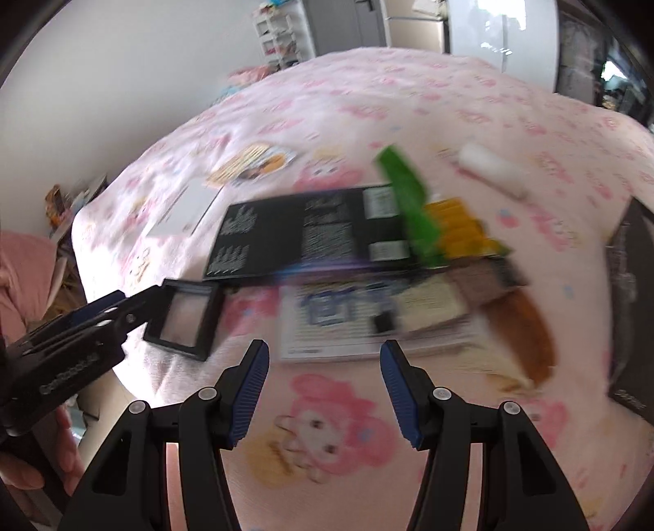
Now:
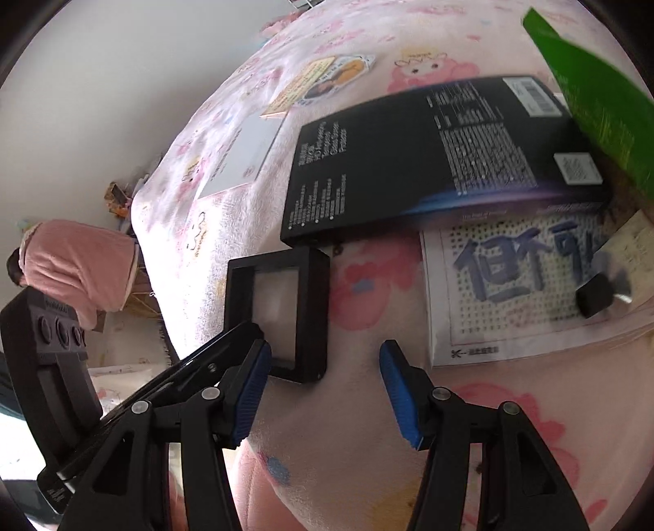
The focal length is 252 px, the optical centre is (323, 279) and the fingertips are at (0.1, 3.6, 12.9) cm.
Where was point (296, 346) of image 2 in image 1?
[196, 339]
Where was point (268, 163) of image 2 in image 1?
[201, 224]
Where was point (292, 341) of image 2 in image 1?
[193, 336]
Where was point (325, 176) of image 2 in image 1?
[236, 244]
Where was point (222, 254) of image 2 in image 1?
[160, 282]
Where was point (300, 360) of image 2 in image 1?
[196, 347]
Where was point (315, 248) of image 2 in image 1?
[222, 287]
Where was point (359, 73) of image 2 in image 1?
[279, 167]
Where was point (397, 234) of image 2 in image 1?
[272, 285]
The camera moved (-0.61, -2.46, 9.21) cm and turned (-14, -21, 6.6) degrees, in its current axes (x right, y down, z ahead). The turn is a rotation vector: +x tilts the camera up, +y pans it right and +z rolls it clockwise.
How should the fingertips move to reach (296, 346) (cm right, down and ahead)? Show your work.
Match in image 1: (196, 339)
Lens distortion: too large to triangulate
Estimated depth ≈ 11.9 cm
Right of the camera = (x − centre x) × depth / focal length = (296 − 323) × 11.9 / 252 = -1.3 cm
Down from the camera = (y − centre y) × depth / focal length = (346 − 279) × 11.9 / 252 = 3.2 cm
Offset = (right, down, depth) − fingertips = (-1.3, 3.2, 11.9) − (0.1, 3.6, 12.9) = (-1.4, -0.4, -1.0) cm
Would closing now pinch that exact spot? yes
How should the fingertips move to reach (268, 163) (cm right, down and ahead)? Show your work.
Match in image 1: (201, 224)
Lens distortion: too large to triangulate
Estimated depth ≈ 19.0 cm
Right of the camera ≈ -4.6 cm
Down from the camera ≈ -9.7 cm
Offset = (right, down, depth) − fingertips = (-4.6, -9.7, 19.0) − (0.1, 3.6, 12.9) = (-4.7, -13.3, 6.1) cm
Would closing now pinch that exact spot? no
